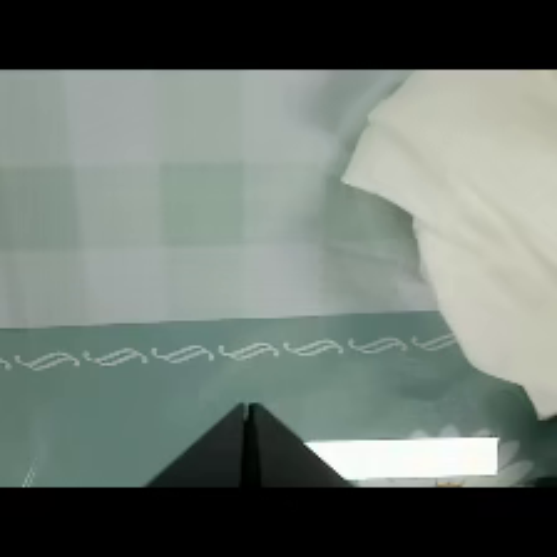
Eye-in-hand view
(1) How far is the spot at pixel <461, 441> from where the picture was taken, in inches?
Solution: about 14.5 inches
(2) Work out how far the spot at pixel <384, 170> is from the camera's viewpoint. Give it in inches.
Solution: about 11.3 inches
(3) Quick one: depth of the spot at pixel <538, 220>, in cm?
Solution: about 30.0 centimetres
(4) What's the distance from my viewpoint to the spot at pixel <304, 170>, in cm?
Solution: about 29.3 centimetres
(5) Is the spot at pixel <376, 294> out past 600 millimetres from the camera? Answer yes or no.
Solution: no
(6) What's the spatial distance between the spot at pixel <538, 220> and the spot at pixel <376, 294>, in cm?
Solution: about 9.1 centimetres
